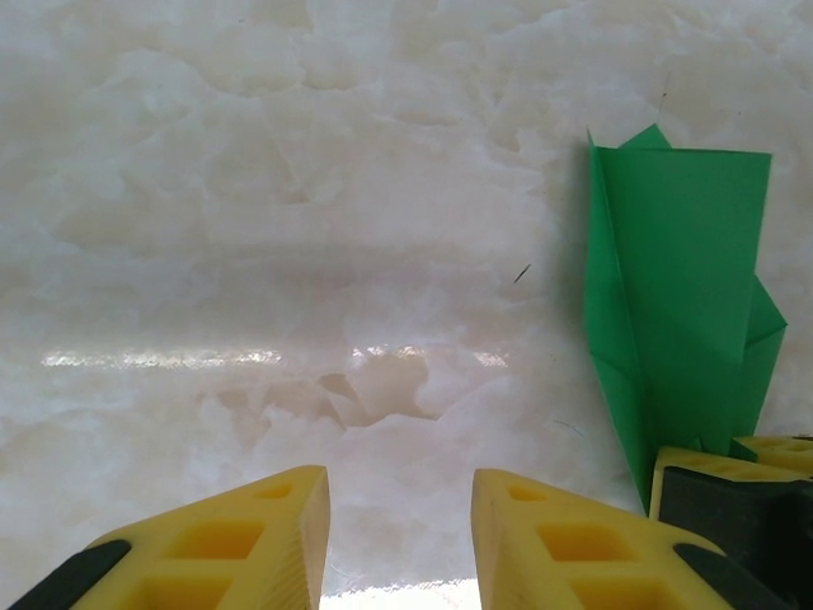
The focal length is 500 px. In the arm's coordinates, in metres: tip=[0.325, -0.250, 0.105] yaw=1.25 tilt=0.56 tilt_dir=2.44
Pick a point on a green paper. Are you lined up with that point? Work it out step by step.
Green paper: at (684, 324)
Where the gripper would land: (344, 417)
Offset right in the picture ≈ 0.130 m
Offset up in the picture ≈ 0.035 m
Picture right, in the arm's axes = (cos(yaw), sin(yaw)) = (cos(1.25), sin(1.25)) = (0.315, 0.949)
Picture up, in the arm's axes = (-sin(yaw), cos(yaw)) = (-0.949, 0.315)
Move = offset right × picture right + offset up × picture up = 0.130 × (0.315, 0.949) + 0.035 × (-0.949, 0.315) = (0.008, 0.134) m
New position = tip + move = (0.325, -0.250) + (0.008, 0.134) = (0.333, -0.116) m
Distance to move = √(0.008² + 0.134²) = 0.134 m
Lined up (within 0.02 m)? 0.134 ≥ 0.02, so no
